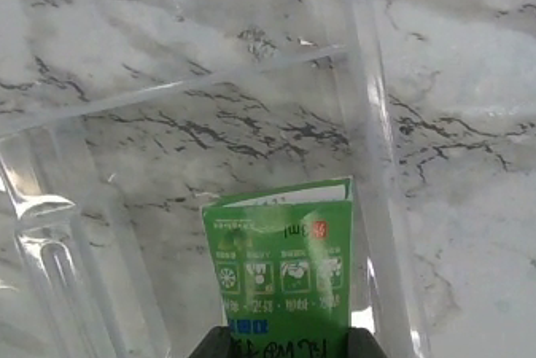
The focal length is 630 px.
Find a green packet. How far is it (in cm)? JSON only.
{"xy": [279, 244], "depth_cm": 13.3}
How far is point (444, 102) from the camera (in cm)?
16.5
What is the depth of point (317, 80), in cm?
15.9
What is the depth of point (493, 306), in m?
0.186
